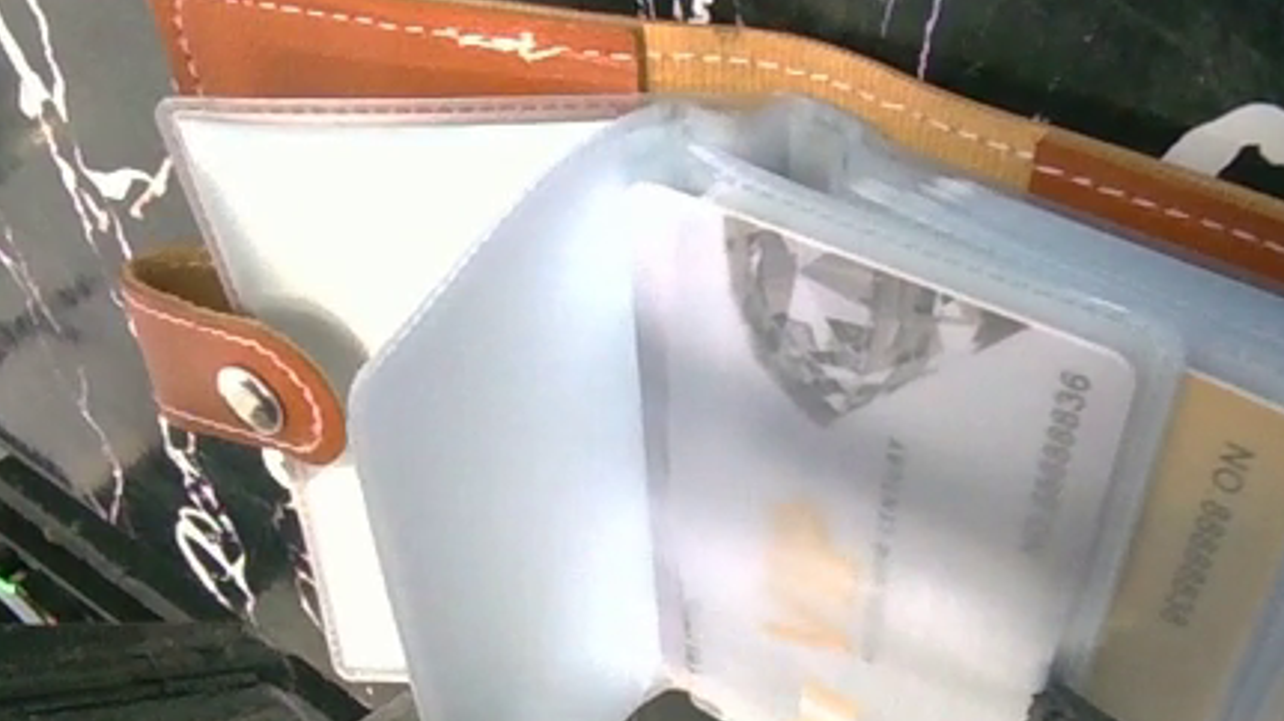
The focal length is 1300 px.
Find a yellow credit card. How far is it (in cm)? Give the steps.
Location: (1237, 469)
Endpoints: (1133, 547), (1269, 593)
Size in pixels = √((1269 - 1133)² + (593 - 547)²) = 144 px
Physical size ≈ 1.3 cm
Distance = focal length × physical size / size in pixels = 1300 × 1.3 / 144 = 11.7 cm
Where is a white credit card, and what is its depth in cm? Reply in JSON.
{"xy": [886, 424], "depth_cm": 12.9}
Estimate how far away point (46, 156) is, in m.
0.24
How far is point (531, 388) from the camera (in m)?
0.13
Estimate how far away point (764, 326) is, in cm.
12.9
